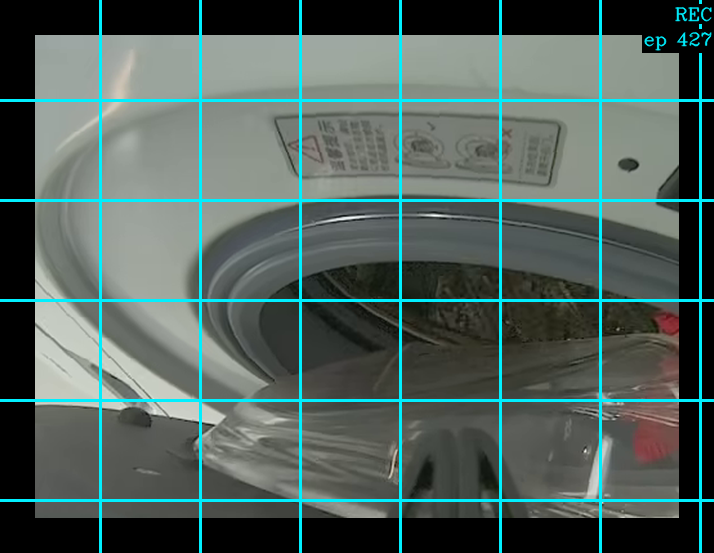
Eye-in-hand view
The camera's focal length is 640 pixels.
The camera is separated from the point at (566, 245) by 19.3 cm.
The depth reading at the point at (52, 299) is 34.2 cm.
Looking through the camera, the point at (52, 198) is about 24.5 cm away.
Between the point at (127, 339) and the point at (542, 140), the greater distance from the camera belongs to the point at (127, 339).
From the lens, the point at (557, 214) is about 18.7 cm away.
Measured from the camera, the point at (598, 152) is 15.7 cm away.
